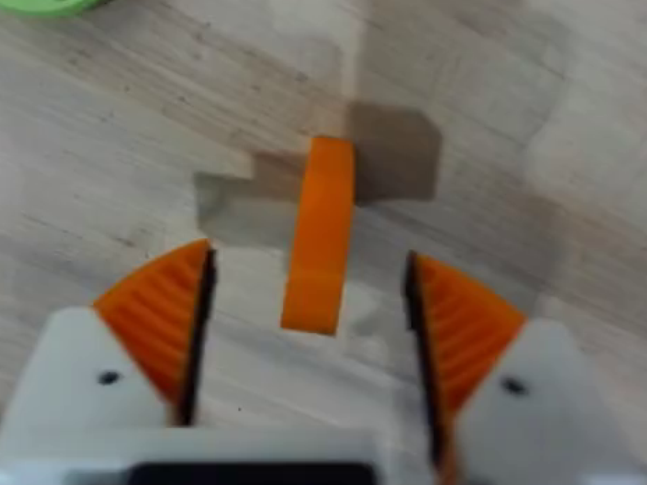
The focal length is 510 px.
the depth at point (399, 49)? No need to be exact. approximately 21 centimetres
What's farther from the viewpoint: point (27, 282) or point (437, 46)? point (27, 282)
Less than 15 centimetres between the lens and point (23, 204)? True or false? false
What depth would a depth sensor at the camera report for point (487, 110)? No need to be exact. approximately 23 centimetres
